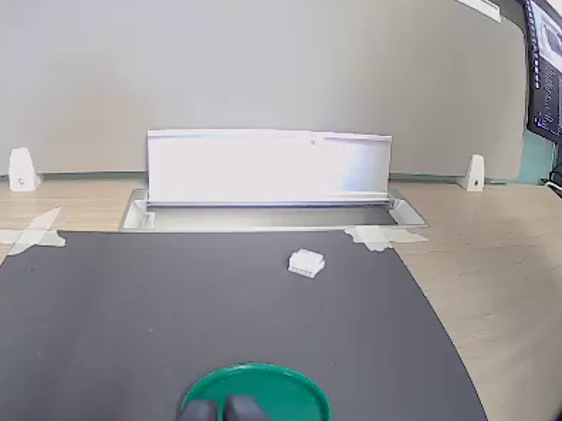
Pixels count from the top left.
The straight-line distance between the white terminal at pixel (x=308, y=262) and the spot at pixel (x=386, y=53) is twenty-nine centimetres.
Along the camera's viewing axis, the white terminal at pixel (x=308, y=262) is thirty-five centimetres out.
Measured from the camera, the spot at pixel (x=497, y=155) is fifty-six centimetres away.
The camera sees the spot at pixel (x=486, y=149) at a depth of fifty-five centimetres.
Of the spot at pixel (x=497, y=71) and the spot at pixel (x=229, y=270), the more distant from the viewpoint is the spot at pixel (x=497, y=71).
The estimated depth of the spot at pixel (x=515, y=247) from the camera is forty-one centimetres.
